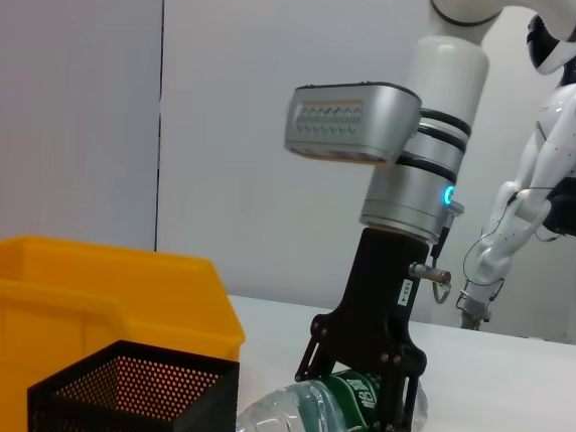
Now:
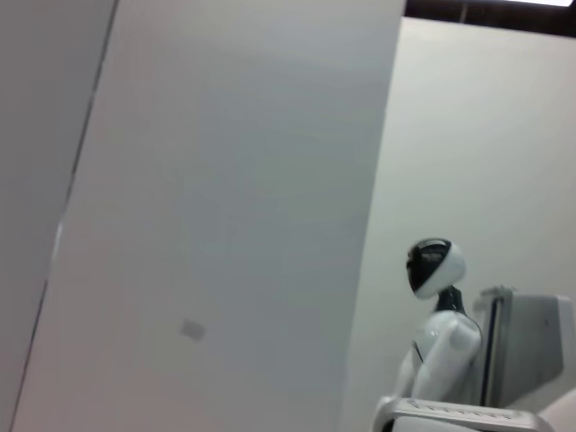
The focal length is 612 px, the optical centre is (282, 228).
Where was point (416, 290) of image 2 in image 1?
[539, 66]
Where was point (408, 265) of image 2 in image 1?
[529, 38]
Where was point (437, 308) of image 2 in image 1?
[563, 82]
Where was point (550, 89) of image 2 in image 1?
out of view
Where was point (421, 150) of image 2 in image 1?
out of view
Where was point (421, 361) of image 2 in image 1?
[544, 139]
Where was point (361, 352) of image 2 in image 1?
[481, 143]
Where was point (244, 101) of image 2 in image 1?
out of view
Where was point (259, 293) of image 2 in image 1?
[357, 68]
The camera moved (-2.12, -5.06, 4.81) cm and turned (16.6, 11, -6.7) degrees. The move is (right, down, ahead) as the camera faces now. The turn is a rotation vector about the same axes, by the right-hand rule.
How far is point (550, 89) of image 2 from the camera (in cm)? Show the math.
Match in image 1: out of view, so can't triangulate
Estimated depth: about 282.1 cm
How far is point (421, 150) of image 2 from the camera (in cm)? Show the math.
Match in image 1: out of view, so can't triangulate
Estimated depth: about 276.6 cm
